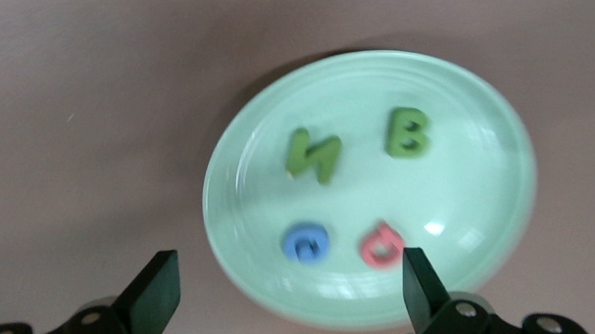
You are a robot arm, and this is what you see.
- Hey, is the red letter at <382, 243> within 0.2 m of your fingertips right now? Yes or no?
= Yes
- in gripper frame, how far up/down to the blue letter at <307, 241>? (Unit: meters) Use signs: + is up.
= -0.036
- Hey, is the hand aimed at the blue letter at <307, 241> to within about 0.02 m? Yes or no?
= No
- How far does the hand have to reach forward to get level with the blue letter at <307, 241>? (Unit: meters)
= 0.092
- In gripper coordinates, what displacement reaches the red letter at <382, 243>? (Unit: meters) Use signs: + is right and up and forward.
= [0.058, -0.039, 0.093]
